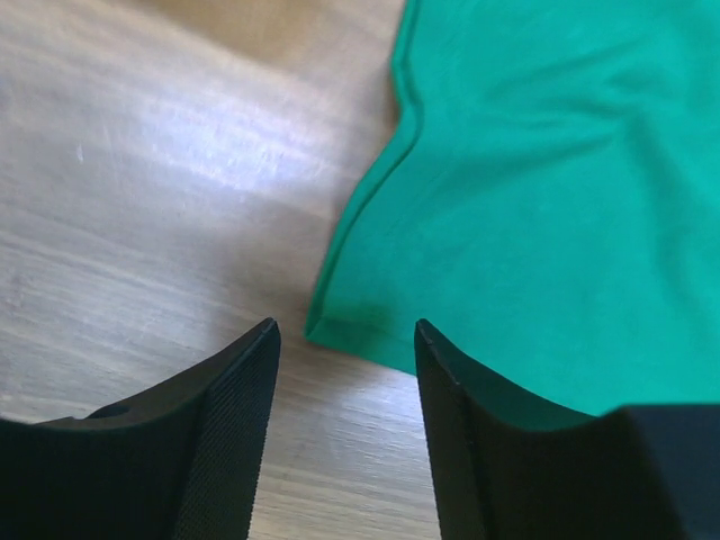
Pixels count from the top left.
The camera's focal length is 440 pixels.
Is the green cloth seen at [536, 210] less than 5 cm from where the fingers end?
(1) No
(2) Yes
1
